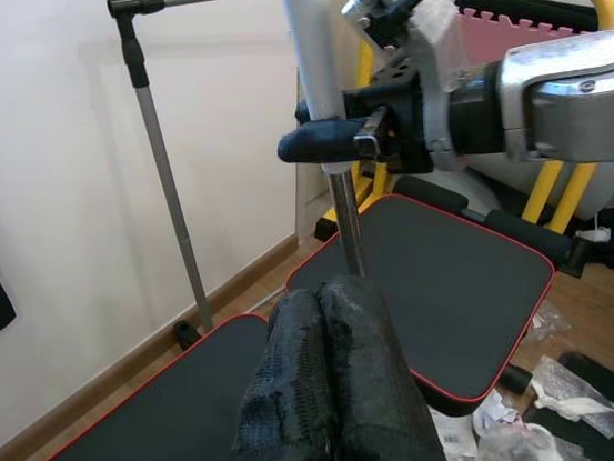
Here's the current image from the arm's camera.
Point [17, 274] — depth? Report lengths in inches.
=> Approx. 27.5 inches
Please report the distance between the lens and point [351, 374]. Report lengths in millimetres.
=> Approx. 68 millimetres
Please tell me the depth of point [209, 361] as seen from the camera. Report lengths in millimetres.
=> Approx. 505 millimetres
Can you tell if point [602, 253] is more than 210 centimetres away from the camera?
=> No
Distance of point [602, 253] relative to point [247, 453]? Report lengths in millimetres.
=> Approx. 1499 millimetres
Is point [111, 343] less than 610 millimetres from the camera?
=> No
